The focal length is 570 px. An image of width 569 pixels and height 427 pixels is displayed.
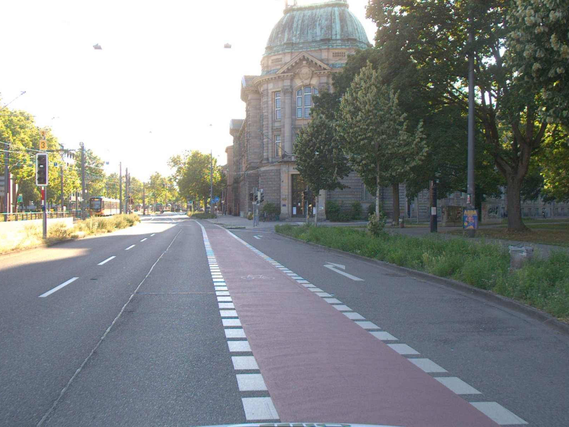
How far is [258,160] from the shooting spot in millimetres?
79276

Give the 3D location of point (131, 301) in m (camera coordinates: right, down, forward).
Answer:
(-2.50, 1.36, 9.32)

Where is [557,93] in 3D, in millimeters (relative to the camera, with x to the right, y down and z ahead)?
(5101, -2139, 10808)

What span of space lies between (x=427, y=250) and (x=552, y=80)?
6049 mm

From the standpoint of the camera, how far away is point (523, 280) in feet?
34.4

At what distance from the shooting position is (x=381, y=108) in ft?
76.8

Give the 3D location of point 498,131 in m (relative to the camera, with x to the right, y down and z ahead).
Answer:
(13.59, -4.99, 36.64)

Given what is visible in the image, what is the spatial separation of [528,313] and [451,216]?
109ft

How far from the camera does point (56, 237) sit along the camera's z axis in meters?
24.4

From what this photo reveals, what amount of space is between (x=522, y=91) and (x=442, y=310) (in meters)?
4.86

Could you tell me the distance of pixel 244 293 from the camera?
10359 millimetres

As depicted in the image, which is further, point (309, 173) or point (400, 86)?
point (309, 173)

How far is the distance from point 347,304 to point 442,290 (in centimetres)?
302

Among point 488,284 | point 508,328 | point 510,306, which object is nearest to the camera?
point 508,328

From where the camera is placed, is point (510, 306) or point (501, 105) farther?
point (501, 105)

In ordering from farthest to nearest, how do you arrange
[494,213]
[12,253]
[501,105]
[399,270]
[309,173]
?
[494,213], [309,173], [501,105], [12,253], [399,270]

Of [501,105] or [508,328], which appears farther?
[501,105]

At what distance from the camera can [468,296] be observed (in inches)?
427

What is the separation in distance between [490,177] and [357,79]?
696 inches

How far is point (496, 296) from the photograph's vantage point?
34.5ft

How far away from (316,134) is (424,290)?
27069 millimetres

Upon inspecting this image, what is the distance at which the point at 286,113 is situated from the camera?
70.7 metres

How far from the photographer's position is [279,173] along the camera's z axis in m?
71.5
